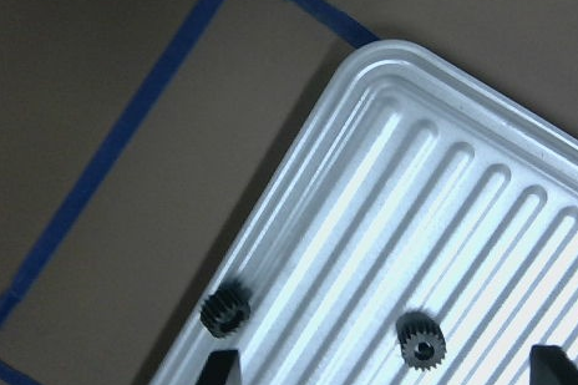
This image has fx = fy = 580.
If this photo were printed across a two-page spread, which page would the ribbed silver metal tray at 419,194 be on, left or right? Answer: right
If only the right half of the picture were kept, would the part of the ribbed silver metal tray at 419,194 be cropped out? Answer: no
